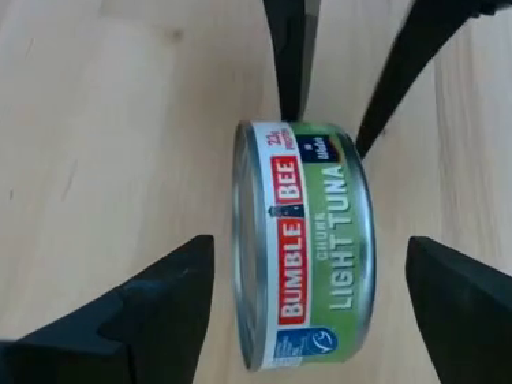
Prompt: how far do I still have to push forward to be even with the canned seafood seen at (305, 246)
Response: 1.4 centimetres

